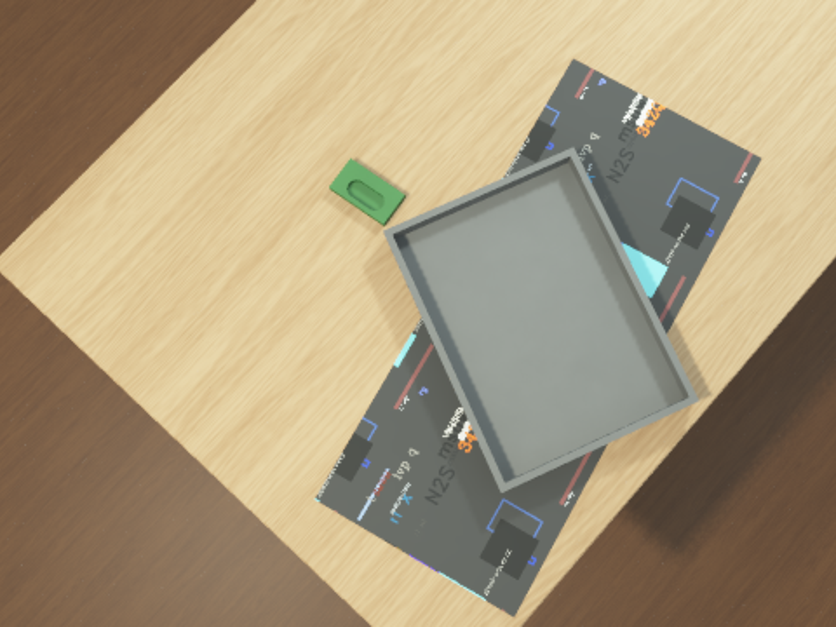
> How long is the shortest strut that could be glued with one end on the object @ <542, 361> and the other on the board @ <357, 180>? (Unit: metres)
0.013 m
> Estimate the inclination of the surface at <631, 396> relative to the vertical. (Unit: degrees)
90 deg
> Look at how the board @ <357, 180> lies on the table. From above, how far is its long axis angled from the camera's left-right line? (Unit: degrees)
35 deg
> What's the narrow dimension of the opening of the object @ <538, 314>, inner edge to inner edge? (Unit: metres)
0.231 m
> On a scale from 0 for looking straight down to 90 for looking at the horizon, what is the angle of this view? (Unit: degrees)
10 deg
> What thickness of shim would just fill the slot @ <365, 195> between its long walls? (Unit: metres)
0.022 m
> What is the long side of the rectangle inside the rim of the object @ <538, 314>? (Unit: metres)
0.315 m
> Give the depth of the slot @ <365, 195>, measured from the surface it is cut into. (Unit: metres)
0.008 m
